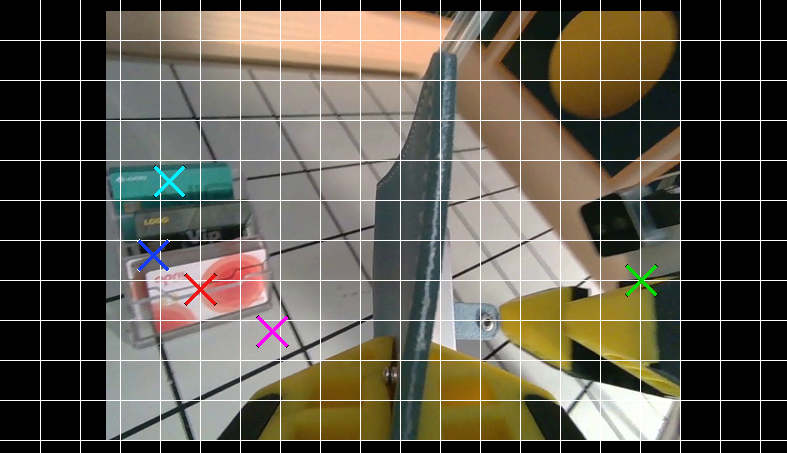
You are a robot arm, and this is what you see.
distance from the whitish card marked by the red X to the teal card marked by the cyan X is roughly 3.6 inches
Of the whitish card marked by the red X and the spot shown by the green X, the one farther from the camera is the whitish card marked by the red X.
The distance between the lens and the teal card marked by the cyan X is 11.1 inches.
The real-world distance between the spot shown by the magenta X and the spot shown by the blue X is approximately 4.6 inches.
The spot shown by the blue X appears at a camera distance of 10.1 inches.
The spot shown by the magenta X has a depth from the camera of 12.5 inches.
